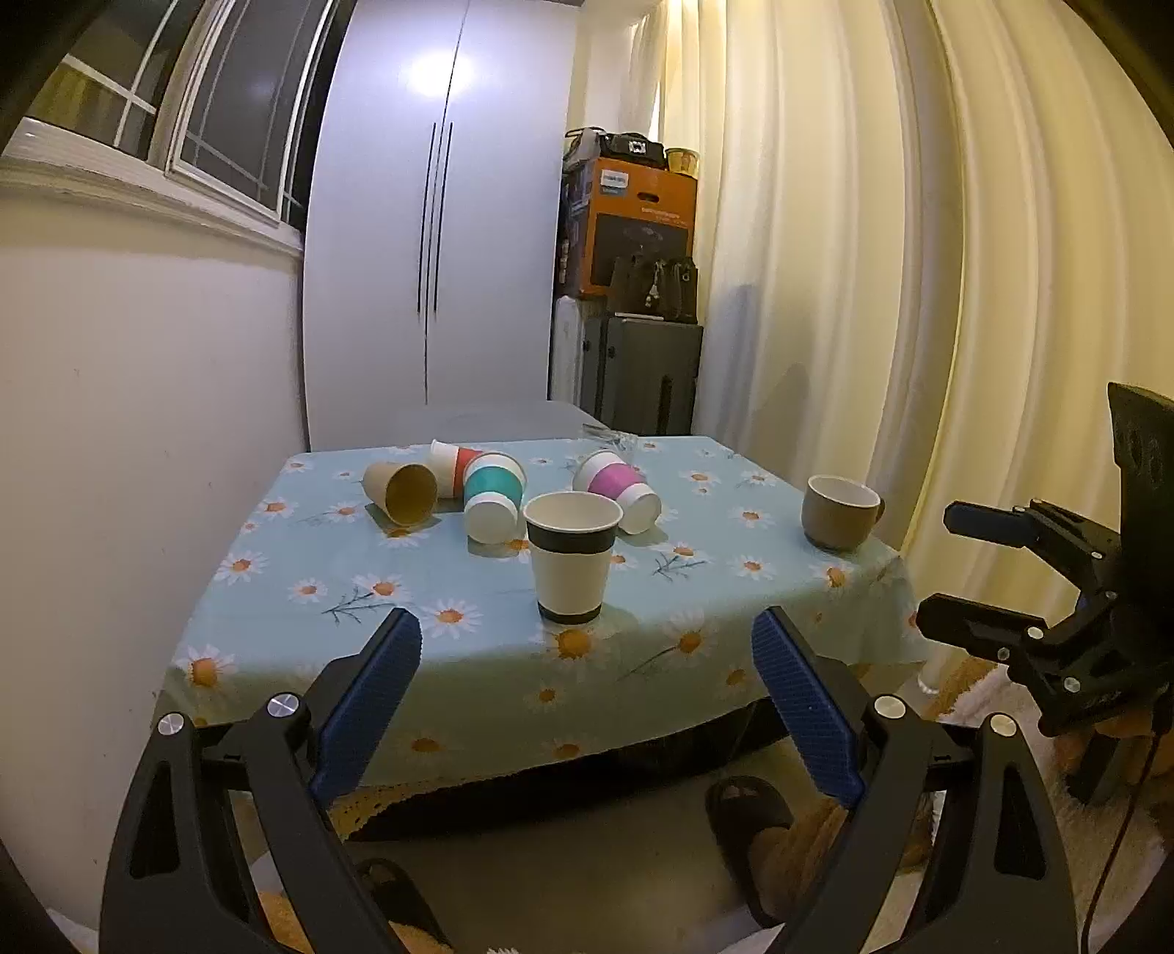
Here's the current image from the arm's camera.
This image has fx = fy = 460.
If the photo were rotated 180 degrees, which side of the teal-banded cup at pixel column 495, row 478 would the brown cup at pixel column 841, row 511 be on, left or right?
Left.

To lose sight of the brown cup at pixel column 841, row 511 as quickly as possible by panning, which way should the camera go, left or right?
Left.

